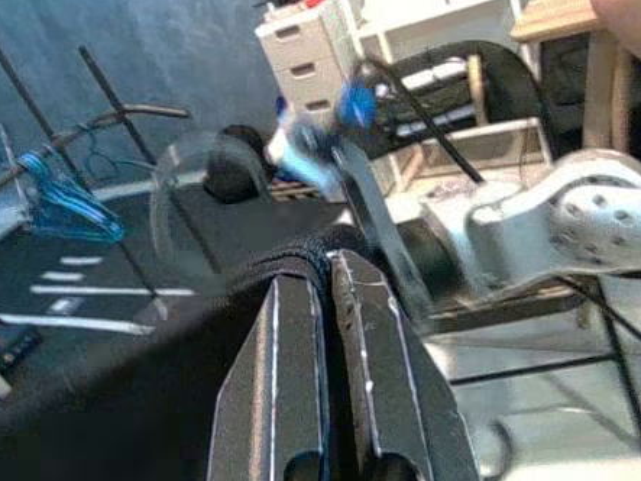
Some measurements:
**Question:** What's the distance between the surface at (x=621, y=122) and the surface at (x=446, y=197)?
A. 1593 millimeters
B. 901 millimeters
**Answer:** B

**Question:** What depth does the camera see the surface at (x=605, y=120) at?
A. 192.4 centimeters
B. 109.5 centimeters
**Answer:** B

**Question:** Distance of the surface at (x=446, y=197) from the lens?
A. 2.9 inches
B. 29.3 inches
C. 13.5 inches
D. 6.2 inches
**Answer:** C

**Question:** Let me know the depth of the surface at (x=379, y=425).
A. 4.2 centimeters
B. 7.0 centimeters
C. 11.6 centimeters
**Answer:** B

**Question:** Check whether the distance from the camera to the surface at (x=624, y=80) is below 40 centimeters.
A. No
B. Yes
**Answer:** A

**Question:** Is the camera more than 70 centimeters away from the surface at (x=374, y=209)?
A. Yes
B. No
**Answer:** B

